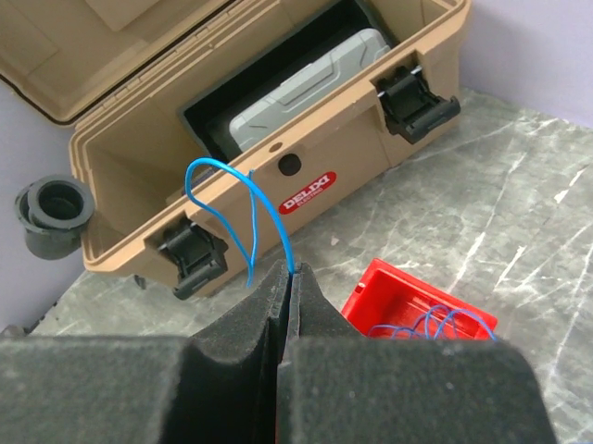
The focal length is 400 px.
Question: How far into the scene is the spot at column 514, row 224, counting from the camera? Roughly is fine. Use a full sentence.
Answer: The camera sees the spot at column 514, row 224 at a depth of 42 cm.

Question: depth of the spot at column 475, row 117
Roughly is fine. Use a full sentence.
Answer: The camera is separated from the spot at column 475, row 117 by 50 cm.

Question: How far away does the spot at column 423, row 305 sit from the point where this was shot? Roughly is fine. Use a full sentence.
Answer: The camera's distance to the spot at column 423, row 305 comes out to 41 cm.

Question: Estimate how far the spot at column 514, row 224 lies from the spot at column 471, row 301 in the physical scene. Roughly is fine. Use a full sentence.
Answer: The spot at column 471, row 301 and the spot at column 514, row 224 sit about 10 cm from each other.

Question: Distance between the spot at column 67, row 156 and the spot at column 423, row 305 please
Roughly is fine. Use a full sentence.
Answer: The spot at column 67, row 156 and the spot at column 423, row 305 are 54 cm apart.

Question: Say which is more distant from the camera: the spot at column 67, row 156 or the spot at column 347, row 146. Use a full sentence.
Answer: Ranking the spot at column 67, row 156 and the spot at column 347, row 146 by depth, the farther comes out as the spot at column 67, row 156.

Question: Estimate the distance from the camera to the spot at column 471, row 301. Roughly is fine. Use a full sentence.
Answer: The camera's distance to the spot at column 471, row 301 comes out to 40 cm.

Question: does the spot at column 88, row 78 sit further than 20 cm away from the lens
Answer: yes

